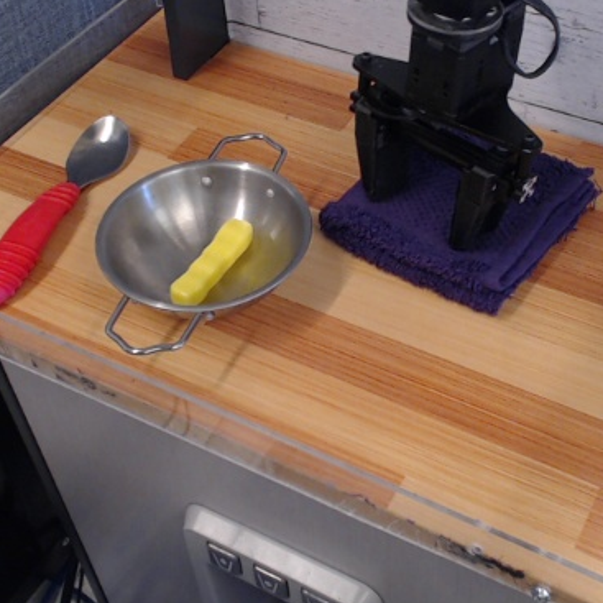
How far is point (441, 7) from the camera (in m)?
0.41
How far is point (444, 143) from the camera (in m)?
0.45
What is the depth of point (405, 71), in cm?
46.2
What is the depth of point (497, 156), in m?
0.43
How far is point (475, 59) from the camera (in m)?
0.42
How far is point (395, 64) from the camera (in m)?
0.47
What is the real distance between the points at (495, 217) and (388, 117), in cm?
6.9
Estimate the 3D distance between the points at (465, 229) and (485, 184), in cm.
3.0
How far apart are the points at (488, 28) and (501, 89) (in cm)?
5.1
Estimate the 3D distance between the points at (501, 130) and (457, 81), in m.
0.03
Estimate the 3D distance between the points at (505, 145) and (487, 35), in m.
0.05
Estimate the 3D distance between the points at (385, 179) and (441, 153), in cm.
4.6
